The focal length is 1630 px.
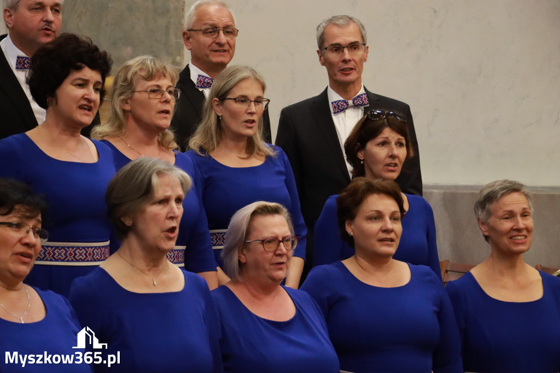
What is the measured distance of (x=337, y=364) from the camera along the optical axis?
222 inches

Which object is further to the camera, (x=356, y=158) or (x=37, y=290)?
(x=356, y=158)

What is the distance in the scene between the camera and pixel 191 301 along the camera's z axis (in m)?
5.21

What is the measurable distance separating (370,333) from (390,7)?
694cm

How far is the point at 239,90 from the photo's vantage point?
22.6 feet

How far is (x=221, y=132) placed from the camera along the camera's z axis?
707cm

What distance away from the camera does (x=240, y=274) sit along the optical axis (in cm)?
581

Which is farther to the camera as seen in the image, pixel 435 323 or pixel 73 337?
pixel 435 323

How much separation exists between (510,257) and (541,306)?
0.27 metres

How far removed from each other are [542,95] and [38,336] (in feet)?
26.8

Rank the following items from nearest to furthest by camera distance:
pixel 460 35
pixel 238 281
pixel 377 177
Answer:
pixel 238 281 → pixel 377 177 → pixel 460 35

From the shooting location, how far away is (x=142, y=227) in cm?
517

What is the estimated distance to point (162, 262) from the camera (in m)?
5.28

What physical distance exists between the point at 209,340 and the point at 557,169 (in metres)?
7.20

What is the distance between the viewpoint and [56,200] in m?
5.53

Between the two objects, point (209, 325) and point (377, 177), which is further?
point (377, 177)

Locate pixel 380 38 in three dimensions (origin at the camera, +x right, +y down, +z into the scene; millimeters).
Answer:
(784, -1149, 12633)

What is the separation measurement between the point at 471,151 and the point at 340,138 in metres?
4.40

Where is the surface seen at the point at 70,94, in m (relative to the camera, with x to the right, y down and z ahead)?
(-0.75, -0.33, 5.82)

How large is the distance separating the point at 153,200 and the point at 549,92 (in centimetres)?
744

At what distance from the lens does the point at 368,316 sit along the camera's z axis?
604 cm

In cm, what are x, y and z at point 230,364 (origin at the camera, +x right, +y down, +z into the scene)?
(-16, 59, 540)

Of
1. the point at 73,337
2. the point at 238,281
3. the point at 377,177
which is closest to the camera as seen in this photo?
the point at 73,337
